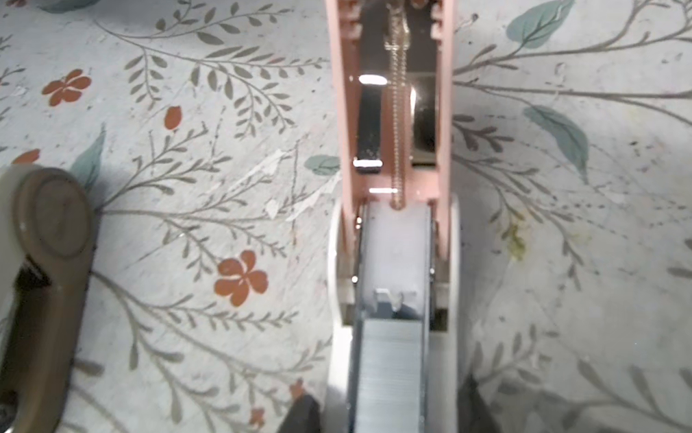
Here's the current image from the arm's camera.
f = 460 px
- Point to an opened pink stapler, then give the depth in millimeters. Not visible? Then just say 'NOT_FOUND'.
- (x=388, y=228), 98 mm
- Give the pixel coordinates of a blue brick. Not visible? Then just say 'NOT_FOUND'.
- NOT_FOUND
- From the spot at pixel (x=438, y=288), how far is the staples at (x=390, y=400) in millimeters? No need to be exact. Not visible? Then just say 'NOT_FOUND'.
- It comes to 22 mm.
